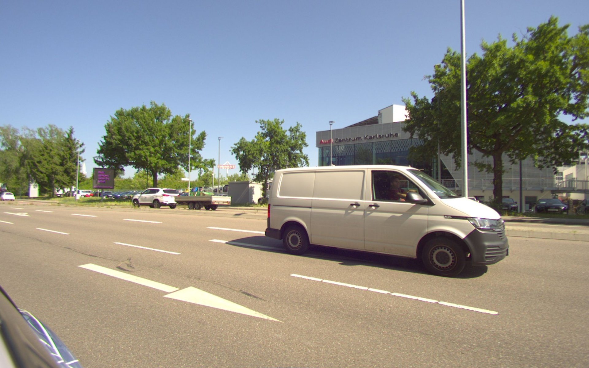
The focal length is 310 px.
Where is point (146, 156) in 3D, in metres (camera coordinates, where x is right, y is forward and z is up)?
(-17.41, 37.22, 3.15)

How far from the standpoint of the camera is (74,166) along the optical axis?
57.6m

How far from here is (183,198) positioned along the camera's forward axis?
24483mm

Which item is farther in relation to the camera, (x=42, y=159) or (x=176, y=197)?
(x=42, y=159)

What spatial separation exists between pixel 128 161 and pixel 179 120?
34.7 feet

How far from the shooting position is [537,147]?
2063 cm

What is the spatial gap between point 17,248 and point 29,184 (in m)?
92.8

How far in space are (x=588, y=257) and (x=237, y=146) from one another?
26.9 meters

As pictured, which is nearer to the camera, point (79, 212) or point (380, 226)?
point (380, 226)

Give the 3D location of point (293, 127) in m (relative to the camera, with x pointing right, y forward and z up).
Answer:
(0.42, 33.04, 5.85)

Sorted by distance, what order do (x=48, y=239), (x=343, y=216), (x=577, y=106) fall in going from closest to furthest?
1. (x=343, y=216)
2. (x=48, y=239)
3. (x=577, y=106)

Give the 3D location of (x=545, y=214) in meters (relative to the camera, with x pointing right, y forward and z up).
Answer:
(16.09, 19.26, -1.92)

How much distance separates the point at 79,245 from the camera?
8255 mm

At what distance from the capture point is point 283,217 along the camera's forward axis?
22.6 ft

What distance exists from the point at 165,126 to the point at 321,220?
41560 millimetres

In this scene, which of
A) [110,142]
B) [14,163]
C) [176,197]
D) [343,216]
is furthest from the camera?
[14,163]

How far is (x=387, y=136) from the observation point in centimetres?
4319

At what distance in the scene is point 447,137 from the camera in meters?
20.0

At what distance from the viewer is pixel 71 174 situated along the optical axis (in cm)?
5741

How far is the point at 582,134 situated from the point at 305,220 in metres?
20.6

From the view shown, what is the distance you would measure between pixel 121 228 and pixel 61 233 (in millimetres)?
1900

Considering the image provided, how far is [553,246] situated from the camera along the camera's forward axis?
7314 millimetres

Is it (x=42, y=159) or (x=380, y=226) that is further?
(x=42, y=159)
